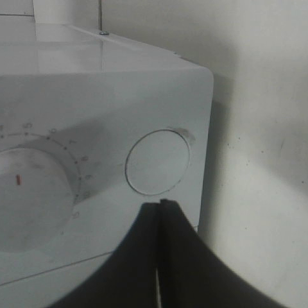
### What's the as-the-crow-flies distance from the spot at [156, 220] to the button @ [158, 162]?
That's roughly 63 millimeters.

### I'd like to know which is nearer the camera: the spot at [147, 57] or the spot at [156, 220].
The spot at [156, 220] is the nearer one.

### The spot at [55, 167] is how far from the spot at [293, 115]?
That's roughly 102 millimeters.

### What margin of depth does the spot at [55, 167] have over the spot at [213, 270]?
Roughly 53 millimeters.

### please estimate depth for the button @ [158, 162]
I'd estimate 161 millimeters.

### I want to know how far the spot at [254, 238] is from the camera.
Approximately 172 millimeters.

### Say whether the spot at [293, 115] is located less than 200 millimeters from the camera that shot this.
yes

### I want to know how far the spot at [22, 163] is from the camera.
120 millimeters from the camera.

